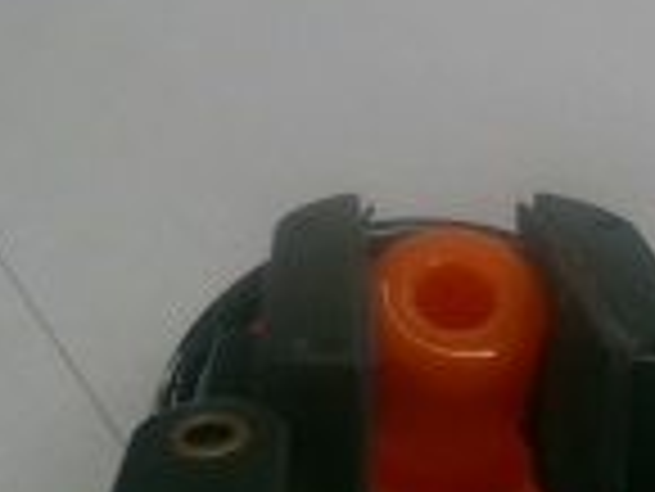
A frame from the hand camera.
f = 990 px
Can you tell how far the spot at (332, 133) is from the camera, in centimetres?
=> 17.5 cm
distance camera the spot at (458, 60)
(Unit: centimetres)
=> 18.7 cm
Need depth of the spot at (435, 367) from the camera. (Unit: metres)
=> 0.089 m
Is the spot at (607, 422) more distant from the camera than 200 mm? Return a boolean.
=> False
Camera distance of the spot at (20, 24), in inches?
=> 7.8 in
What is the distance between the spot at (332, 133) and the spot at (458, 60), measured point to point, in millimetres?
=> 31 mm
